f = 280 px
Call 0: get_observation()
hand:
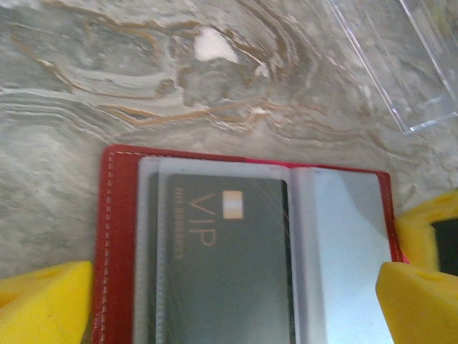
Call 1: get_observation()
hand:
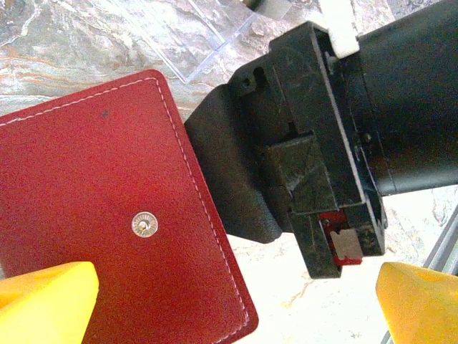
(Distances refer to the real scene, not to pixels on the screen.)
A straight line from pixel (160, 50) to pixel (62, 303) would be 14.7 cm long.
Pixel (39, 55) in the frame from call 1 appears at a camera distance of 13.2 cm.
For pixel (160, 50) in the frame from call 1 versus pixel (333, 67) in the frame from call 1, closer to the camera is pixel (333, 67) in the frame from call 1.
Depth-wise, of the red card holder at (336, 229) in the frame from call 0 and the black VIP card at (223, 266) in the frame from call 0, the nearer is the black VIP card.
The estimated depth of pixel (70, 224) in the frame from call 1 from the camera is 9.8 cm.
